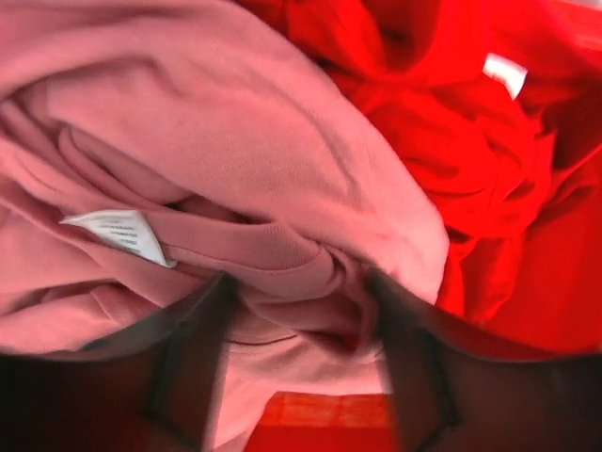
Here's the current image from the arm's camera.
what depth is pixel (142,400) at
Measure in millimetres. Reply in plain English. The camera is 65 millimeters from pixel (142,400).
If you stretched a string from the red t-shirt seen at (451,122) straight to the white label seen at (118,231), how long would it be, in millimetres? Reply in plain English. Looks like 122 millimeters.
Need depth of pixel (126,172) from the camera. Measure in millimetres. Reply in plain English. 126 millimeters.
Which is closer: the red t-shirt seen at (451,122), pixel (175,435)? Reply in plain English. Pixel (175,435) is nearer the lens.
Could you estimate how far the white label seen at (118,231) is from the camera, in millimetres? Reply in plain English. That's 128 millimeters.
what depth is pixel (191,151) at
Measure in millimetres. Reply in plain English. Roughly 118 millimeters from the viewpoint.
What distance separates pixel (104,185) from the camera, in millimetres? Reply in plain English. Roughly 126 millimeters.
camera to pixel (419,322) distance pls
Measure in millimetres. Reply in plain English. Pixel (419,322) sits about 90 millimeters away.
